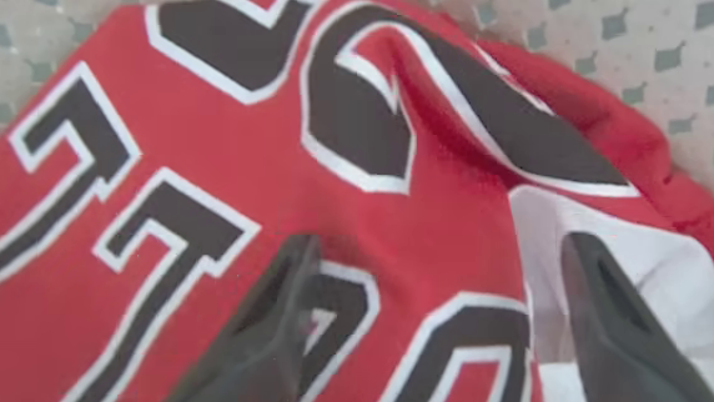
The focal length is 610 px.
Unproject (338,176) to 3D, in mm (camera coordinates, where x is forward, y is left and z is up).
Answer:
(113, 3, 4)

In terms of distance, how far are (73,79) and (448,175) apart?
0.273ft

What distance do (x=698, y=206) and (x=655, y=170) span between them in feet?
0.04

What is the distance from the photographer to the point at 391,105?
11.5 centimetres

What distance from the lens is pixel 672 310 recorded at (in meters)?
0.11

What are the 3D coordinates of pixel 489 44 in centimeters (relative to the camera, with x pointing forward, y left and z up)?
(12.7, -2.9, 3.3)

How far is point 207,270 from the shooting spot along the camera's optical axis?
0.373ft

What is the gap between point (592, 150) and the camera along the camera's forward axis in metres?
0.11

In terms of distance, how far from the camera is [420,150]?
0.379ft

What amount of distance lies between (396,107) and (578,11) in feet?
0.13

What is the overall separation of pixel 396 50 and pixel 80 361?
8.1 cm

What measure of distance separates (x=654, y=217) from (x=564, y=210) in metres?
0.02

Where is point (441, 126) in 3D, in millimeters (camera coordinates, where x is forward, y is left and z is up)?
(115, -17, 14)

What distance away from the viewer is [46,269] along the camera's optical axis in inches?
4.73

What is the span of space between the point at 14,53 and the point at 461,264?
0.334 ft

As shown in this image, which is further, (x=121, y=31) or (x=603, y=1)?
(x=121, y=31)

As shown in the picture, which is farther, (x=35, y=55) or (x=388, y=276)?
(x=35, y=55)

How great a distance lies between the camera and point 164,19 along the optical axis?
0.444 ft

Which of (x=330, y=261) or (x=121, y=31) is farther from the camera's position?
(x=121, y=31)

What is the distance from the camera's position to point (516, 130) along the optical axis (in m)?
0.11

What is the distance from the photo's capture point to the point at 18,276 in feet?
0.40
